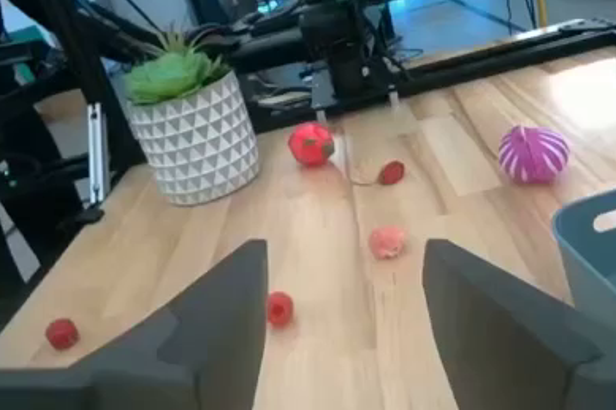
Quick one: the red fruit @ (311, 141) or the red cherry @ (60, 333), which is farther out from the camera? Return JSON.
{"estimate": "red fruit"}

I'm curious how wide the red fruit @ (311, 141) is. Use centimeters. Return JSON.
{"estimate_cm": 5.2}

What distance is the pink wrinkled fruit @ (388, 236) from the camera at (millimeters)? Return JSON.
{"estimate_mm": 407}

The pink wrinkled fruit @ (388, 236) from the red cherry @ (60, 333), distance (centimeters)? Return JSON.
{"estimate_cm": 27.5}

